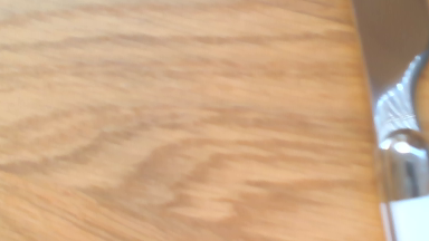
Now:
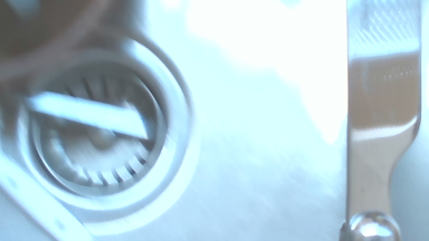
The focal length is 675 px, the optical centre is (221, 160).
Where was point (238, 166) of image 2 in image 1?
out of view
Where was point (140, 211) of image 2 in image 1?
out of view
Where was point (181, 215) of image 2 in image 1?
out of view
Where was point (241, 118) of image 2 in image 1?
out of view
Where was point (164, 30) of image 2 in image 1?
out of view
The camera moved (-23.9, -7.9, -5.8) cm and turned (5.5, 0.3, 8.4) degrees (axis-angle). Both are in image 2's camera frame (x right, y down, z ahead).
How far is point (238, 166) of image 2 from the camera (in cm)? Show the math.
In image 1: out of view, so can't triangulate
Depth ~ 40.1 cm
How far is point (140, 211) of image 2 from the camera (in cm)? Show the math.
In image 1: out of view, so can't triangulate
Depth ~ 39.6 cm
